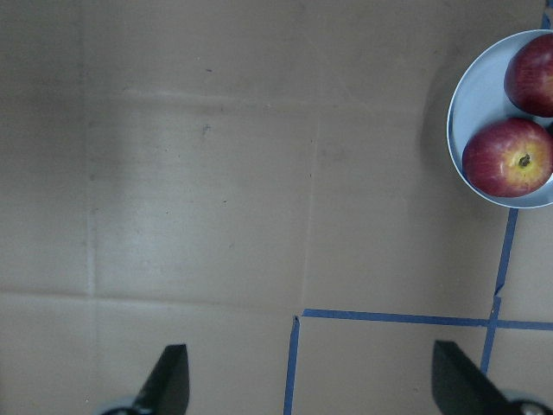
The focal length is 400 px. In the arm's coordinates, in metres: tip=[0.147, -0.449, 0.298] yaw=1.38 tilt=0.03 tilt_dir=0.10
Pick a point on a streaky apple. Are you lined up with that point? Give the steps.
Streaky apple: at (507, 157)
Going straight down, the gripper lands at: (288, 225)
Error right in the image ≈ 0.206 m
Error up in the image ≈ 0.072 m
Image right, in the arm's axes = (cos(yaw), sin(yaw)) = (cos(1.38), sin(1.38)) = (0.190, 0.982)
Image up, in the arm's axes = (-sin(yaw), cos(yaw)) = (-0.982, 0.190)
Move = error right × image right + error up × image up = 0.206 × (0.190, 0.982) + 0.072 × (-0.982, 0.190) = (-0.032, 0.216) m
Goal = tip + move = (0.147, -0.449) + (-0.032, 0.216) = (0.115, -0.233) m
Distance to move = √((-0.032)² + 0.216²) = 0.218 m
Lined up (within 0.02 m)? 0.218 ≥ 0.02, so no
